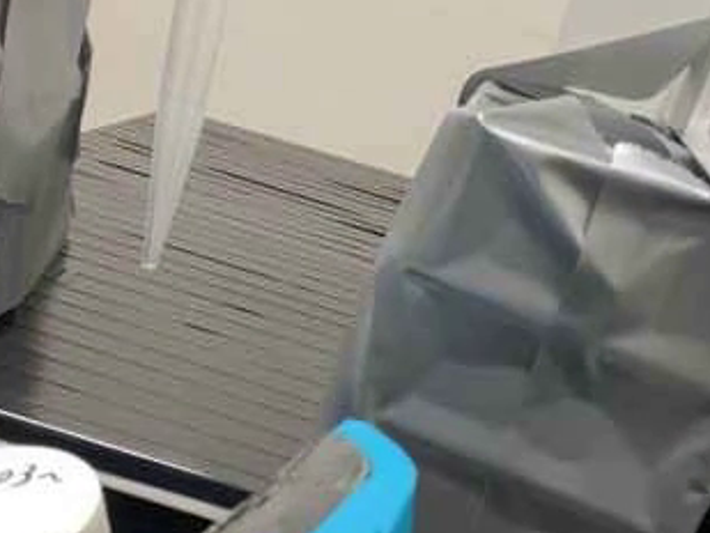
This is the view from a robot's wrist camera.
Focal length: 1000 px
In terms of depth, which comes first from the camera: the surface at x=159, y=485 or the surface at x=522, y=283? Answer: the surface at x=522, y=283
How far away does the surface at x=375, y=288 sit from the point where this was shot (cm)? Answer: 21.4 cm
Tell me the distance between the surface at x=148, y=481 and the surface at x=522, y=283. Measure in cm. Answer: 12.3 cm
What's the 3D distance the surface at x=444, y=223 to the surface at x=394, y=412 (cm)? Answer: 4.4 cm
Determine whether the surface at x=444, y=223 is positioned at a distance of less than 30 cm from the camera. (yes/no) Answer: yes
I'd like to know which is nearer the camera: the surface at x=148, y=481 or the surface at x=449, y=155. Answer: the surface at x=449, y=155
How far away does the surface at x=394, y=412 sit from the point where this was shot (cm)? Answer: 22.0 cm
